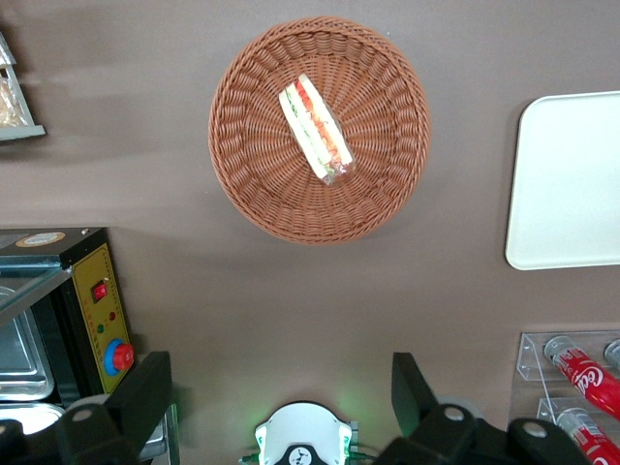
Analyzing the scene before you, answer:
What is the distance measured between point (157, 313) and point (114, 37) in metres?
0.434

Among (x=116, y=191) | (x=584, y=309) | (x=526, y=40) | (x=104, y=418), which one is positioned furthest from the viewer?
(x=584, y=309)

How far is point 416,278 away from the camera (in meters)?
0.627

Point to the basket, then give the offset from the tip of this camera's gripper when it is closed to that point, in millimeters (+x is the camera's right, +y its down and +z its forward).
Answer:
(253, 185), offset (-75, -129, 391)

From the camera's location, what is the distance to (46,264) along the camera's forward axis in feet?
1.615

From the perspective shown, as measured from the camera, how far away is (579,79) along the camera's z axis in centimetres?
51.7

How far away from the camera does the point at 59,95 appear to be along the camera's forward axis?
0.536 meters

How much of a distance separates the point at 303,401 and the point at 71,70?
0.666 meters

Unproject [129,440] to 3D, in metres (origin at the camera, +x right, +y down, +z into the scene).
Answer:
(-0.056, 0.062, 0.113)

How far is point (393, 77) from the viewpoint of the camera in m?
0.482

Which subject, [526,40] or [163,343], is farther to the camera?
[163,343]

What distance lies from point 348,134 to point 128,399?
0.467 m

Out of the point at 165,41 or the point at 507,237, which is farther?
the point at 507,237

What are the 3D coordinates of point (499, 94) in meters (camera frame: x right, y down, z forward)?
(0.263, -0.201, 0.525)

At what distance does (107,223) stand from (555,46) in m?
0.707

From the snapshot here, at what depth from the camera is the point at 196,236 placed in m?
0.609

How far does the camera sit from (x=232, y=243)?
2.008 feet

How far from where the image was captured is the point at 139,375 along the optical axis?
126 millimetres
